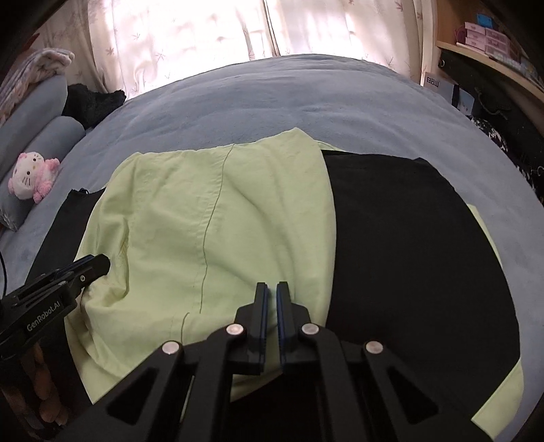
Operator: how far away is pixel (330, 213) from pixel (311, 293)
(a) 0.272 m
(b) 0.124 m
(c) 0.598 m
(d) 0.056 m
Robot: d
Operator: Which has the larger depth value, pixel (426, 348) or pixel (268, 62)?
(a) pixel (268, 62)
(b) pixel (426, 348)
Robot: a
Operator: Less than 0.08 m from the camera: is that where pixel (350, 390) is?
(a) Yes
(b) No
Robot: a
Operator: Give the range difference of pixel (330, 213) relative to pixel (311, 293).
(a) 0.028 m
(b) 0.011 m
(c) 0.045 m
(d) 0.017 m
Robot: a
